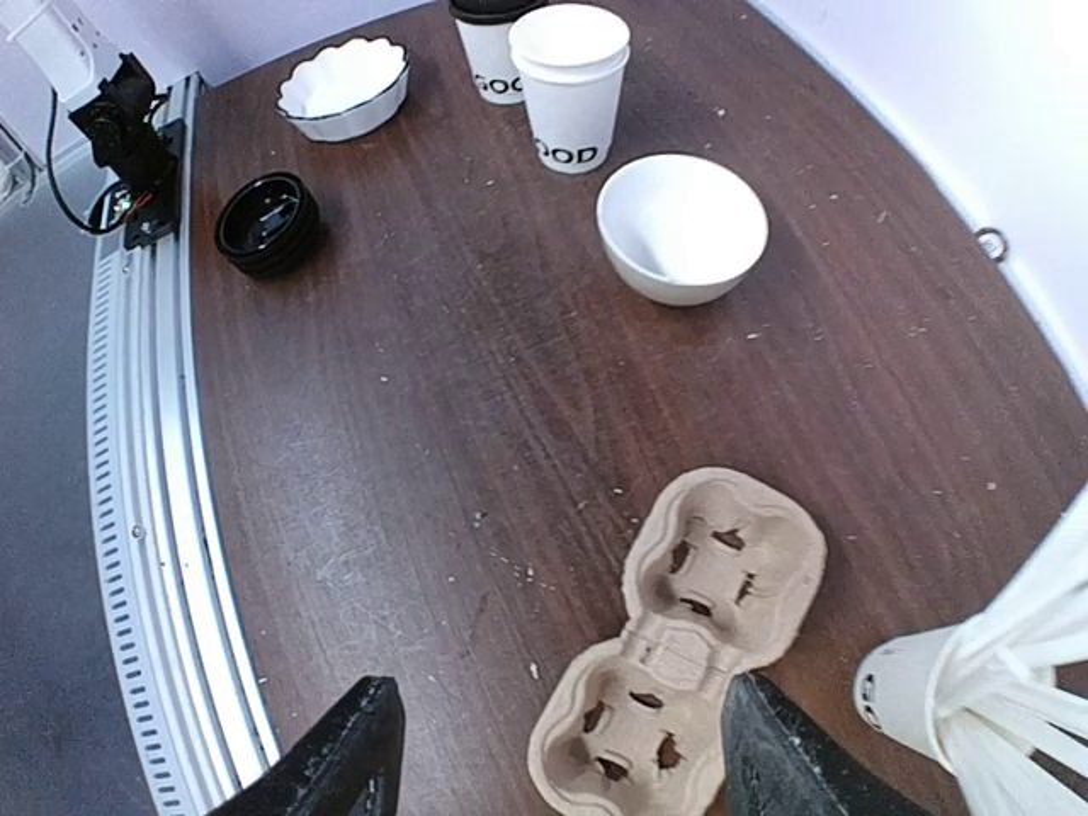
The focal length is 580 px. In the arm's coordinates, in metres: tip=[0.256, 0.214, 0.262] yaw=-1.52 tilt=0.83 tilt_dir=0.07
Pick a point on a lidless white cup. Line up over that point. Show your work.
Lidless white cup: pixel (568, 50)
Spot straight below the gripper: (571, 667)
Error right in the image ~ 0.009 m
Error up in the image ~ 0.403 m
Image right, in the arm's axes = (cos(yaw), sin(yaw)) = (cos(-1.52), sin(-1.52)) = (0.051, -0.999)
Image up, in the arm's axes = (-sin(yaw), cos(yaw)) = (0.999, 0.051)
Move = error right * image right + error up * image up = 0.009 * (0.051, -0.999) + 0.403 * (0.999, 0.051) = (0.403, 0.012) m
New position = tip + move = (0.256, 0.214) + (0.403, 0.012) = (0.659, 0.226) m
Distance to move = sqrt(0.403**2 + 0.012**2) = 0.403 m
Already lined up (within 0.02 m)? 0.403 >= 0.02, so no
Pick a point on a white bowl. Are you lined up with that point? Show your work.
White bowl: pixel (682, 221)
Spot straight below the gripper: (571, 667)
Error right in the image ~ 0.092 m
Error up in the image ~ 0.307 m
Image right, in the arm's axes = (cos(yaw), sin(yaw)) = (cos(-1.52), sin(-1.52)) = (0.051, -0.999)
Image up, in the arm's axes = (-sin(yaw), cos(yaw)) = (0.999, 0.051)
Move = error right * image right + error up * image up = 0.092 * (0.051, -0.999) + 0.307 * (0.999, 0.051) = (0.311, -0.076) m
New position = tip + move = (0.256, 0.214) + (0.311, -0.076) = (0.567, 0.138) m
Distance to move = sqrt(0.311**2 + (-0.076)**2) = 0.320 m
Lined up (within 0.02 m)? 0.320 >= 0.02, so no
